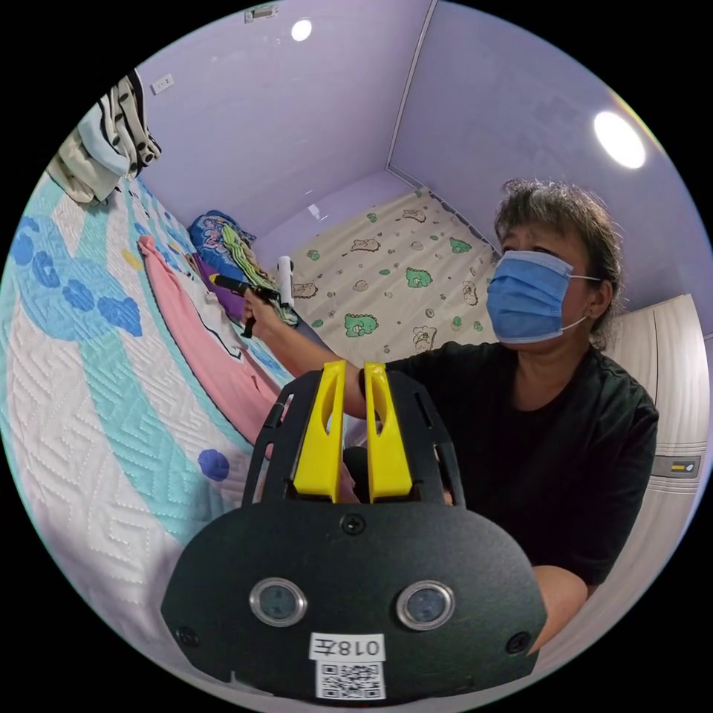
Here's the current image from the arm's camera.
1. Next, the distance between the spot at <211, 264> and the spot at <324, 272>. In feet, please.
~3.5 ft
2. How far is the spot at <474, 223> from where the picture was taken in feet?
~7.2 ft
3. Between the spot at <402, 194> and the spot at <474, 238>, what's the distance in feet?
~3.6 ft
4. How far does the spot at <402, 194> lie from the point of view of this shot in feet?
~7.3 ft
